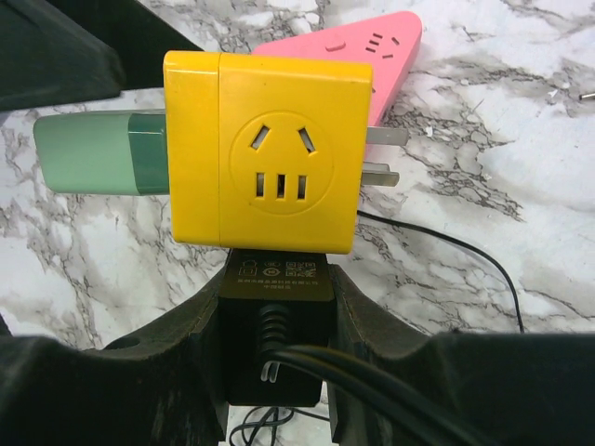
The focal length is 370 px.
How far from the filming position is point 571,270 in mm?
228

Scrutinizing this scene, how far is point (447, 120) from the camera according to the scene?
10.89 inches

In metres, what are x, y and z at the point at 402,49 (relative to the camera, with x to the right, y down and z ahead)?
(0.076, -0.131, 0.269)

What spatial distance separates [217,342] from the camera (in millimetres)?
98

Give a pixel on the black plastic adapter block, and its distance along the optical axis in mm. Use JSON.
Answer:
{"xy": [276, 271], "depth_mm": 115}

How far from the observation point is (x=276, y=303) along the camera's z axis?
102 millimetres

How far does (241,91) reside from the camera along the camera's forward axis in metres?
0.101

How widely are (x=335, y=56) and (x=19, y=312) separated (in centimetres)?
40.6

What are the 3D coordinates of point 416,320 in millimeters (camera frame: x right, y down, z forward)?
(80, 65, 252)

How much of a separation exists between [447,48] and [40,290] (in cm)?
45.4

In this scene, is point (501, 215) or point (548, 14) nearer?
point (501, 215)

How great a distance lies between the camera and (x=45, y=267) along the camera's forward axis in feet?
1.261

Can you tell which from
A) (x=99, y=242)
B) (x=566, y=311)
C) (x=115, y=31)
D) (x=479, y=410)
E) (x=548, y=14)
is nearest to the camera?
(x=479, y=410)

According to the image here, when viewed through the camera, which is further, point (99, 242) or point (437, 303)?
point (99, 242)

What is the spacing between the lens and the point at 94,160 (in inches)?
4.60

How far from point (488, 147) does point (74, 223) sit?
1.310 ft

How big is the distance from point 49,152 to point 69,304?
12.06 inches

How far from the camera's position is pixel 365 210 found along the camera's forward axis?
0.281m
